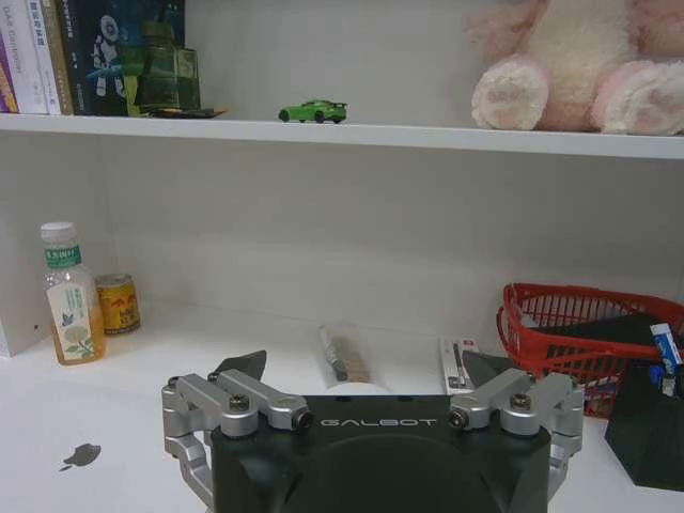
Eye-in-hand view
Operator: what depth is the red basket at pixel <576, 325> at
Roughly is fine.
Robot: Approximately 630 millimeters.
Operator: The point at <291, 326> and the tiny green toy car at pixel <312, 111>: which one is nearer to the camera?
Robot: The tiny green toy car at pixel <312, 111>.
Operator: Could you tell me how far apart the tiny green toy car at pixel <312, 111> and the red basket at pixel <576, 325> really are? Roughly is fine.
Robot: Approximately 496 millimeters.
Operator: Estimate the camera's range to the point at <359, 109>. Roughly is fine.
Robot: Approximately 634 millimeters.
